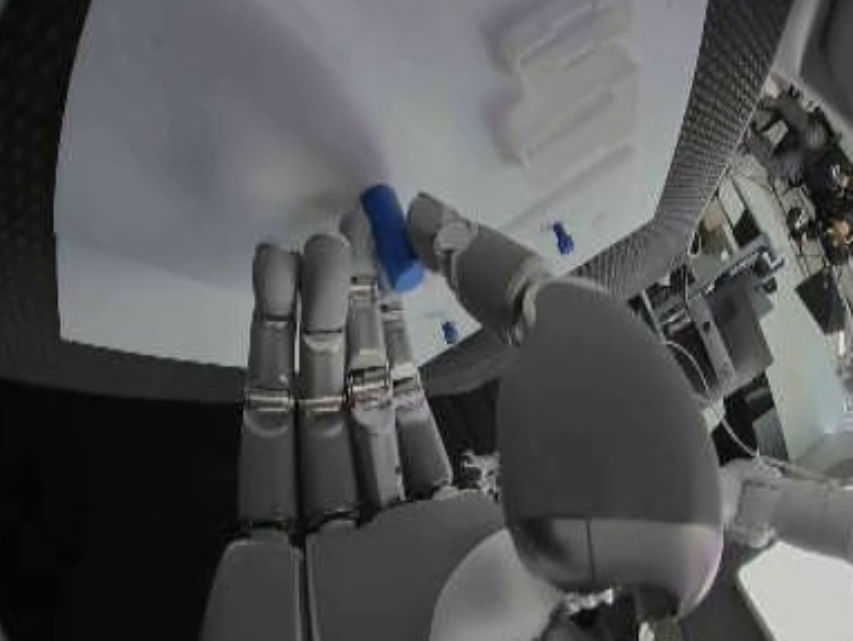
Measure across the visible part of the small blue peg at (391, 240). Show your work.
Actual span ≈ 4.2 cm
Edges: (374, 186), (407, 290)
Apparent span = sqrt((407 - 374)^2 + (290 - 186)^2) = 109 px
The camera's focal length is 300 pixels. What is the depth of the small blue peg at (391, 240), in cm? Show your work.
Distance from the camera = focal length * actual span / apparent span = 300 * 4.2 / 109 = 11.6 cm
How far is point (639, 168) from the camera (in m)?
0.208
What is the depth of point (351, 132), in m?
0.108
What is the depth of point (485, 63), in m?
0.105
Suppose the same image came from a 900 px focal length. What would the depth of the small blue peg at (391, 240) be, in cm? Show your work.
Distance from the camera = focal length * actual span / apparent span = 900 * 4.2 / 109 = 34.7 cm
